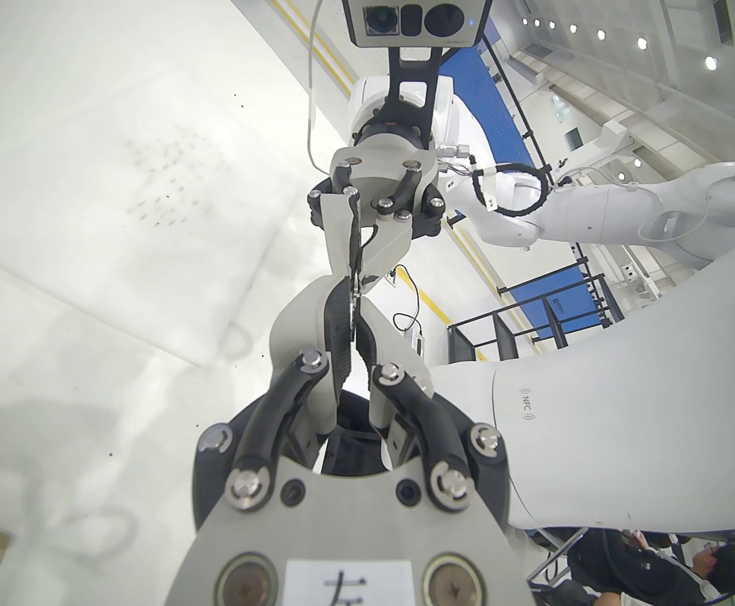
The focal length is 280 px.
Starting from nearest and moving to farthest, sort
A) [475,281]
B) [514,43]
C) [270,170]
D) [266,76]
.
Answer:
[270,170], [266,76], [475,281], [514,43]

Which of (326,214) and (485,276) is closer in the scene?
(326,214)

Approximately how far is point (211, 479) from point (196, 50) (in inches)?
19.78

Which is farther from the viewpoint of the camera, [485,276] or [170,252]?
[485,276]

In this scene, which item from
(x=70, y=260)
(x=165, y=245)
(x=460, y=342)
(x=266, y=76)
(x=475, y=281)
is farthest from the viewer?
(x=475, y=281)

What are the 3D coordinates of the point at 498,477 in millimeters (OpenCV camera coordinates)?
(35, 43, 65)

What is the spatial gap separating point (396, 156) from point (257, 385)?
23.3cm

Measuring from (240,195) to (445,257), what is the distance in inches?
114.38

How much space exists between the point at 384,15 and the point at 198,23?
0.432 m

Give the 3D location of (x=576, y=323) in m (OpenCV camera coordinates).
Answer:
(2.200, 0.204, 2.681)

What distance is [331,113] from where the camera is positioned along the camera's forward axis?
213.7cm

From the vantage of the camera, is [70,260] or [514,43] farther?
[514,43]

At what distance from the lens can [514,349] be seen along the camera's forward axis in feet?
6.713

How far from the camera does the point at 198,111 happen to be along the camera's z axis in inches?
12.25

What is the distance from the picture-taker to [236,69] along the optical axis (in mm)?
389

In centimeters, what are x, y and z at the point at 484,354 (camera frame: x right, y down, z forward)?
(117.8, 47.0, 253.3)

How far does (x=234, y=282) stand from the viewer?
0.280 m

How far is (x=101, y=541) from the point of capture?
150mm

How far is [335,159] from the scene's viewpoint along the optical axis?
0.597ft

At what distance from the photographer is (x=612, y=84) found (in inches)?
169.64

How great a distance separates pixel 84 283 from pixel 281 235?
8.10 inches

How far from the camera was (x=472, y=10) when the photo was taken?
111 millimetres

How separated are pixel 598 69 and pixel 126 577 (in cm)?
760.9
